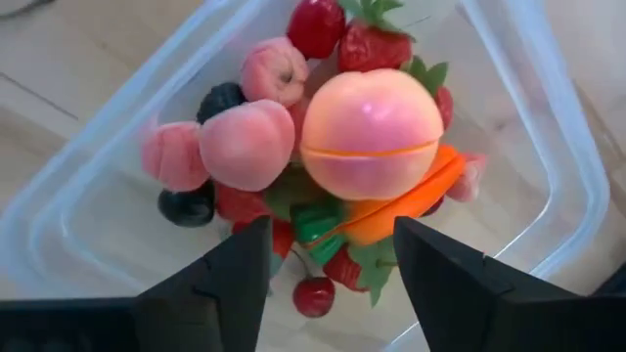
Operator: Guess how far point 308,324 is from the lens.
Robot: Approximately 21.6 centimetres.
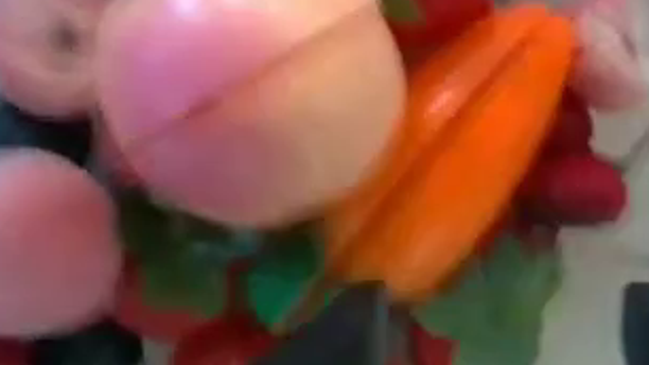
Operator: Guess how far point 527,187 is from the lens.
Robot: Approximately 14.7 centimetres.
